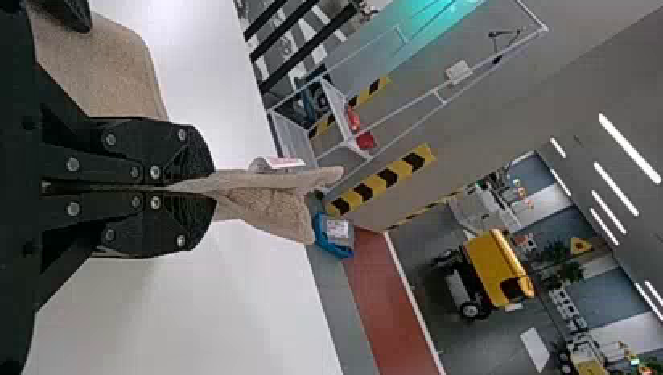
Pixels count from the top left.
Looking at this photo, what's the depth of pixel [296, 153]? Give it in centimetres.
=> 232.3 cm
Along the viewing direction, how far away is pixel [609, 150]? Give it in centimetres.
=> 578.4 cm
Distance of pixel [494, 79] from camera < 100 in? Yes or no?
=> Yes
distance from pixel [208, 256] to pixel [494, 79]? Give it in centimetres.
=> 200.6 cm
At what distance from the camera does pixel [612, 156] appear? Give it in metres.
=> 5.844 m
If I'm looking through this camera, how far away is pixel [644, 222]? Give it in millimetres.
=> 6521 mm
